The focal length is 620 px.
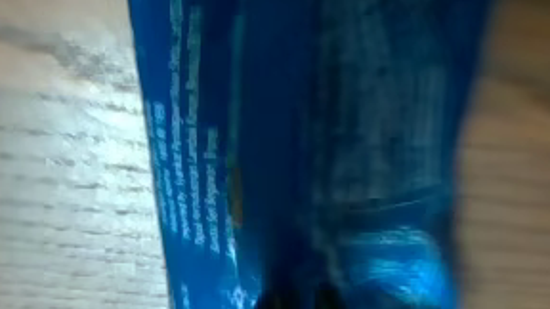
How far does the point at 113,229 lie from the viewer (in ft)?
0.430

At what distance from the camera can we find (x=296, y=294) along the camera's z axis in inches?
4.15

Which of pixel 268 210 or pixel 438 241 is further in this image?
pixel 438 241

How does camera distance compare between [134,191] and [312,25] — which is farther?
[134,191]

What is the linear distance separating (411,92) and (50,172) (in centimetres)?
7.2

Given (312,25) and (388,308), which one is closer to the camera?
(312,25)

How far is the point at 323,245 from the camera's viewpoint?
110 mm

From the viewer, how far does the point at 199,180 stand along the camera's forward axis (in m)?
0.103

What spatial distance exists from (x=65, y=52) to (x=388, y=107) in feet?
0.193

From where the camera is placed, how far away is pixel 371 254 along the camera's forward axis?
0.116m

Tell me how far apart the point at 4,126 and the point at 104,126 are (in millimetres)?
19

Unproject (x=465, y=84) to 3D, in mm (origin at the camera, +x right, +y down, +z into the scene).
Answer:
(35, -13, 113)

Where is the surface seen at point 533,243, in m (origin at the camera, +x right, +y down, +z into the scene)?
(0.055, 0.019, 0.132)

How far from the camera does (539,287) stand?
0.138 m

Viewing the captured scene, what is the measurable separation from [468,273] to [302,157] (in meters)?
0.057

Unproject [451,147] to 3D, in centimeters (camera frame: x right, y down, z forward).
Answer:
(3.4, -0.1, 11.8)

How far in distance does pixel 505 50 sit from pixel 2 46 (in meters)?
0.091

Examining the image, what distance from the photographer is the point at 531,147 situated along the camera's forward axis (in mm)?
120

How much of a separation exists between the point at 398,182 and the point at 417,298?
0.027 meters

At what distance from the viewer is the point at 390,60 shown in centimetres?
10.4

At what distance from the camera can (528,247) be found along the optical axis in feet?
0.434
